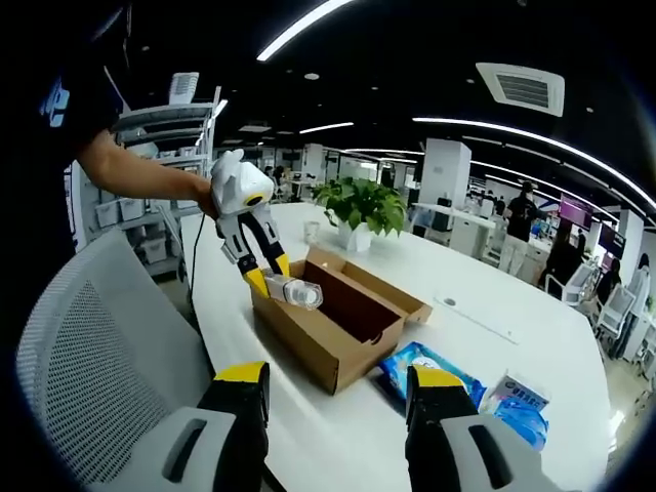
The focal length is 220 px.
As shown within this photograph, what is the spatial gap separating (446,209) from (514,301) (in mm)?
3475

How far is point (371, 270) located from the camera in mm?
736

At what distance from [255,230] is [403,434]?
1.224 feet

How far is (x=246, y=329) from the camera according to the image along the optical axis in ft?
1.332

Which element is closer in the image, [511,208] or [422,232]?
[511,208]

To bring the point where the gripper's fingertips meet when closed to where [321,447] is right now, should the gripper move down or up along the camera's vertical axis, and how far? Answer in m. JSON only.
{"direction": "down", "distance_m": 0.184}

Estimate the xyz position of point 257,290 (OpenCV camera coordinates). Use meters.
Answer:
(-0.111, 0.037, 0.288)

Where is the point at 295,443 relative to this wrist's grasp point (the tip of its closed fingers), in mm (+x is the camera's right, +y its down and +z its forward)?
(-66, 180, 82)

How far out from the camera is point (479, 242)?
2792 millimetres

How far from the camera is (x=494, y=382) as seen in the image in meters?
0.297

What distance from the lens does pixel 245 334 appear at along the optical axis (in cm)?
39.1

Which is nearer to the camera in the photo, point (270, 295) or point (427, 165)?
point (270, 295)

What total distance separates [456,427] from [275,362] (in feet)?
1.148

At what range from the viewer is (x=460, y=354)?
0.383 metres

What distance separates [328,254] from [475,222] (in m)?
2.982

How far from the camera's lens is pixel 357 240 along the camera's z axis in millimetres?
863

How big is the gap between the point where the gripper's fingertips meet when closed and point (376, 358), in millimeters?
235

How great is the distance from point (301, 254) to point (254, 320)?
0.400 m

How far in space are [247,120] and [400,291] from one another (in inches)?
232.67

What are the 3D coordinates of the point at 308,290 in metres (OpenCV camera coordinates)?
(-0.034, 0.030, 0.249)

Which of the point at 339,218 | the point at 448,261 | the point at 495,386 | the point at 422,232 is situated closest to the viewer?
the point at 495,386

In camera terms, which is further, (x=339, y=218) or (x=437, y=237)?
(x=437, y=237)

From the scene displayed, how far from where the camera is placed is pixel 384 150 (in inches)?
207.05

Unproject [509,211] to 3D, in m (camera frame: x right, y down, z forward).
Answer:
(2.199, -0.673, 2.049)

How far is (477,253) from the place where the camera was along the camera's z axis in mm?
2881

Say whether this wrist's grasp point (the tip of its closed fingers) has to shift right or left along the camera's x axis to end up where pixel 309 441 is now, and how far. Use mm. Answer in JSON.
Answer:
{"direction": "left", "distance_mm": 48}

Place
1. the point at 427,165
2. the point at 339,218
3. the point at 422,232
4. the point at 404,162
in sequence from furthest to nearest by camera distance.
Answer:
the point at 404,162 → the point at 427,165 → the point at 422,232 → the point at 339,218
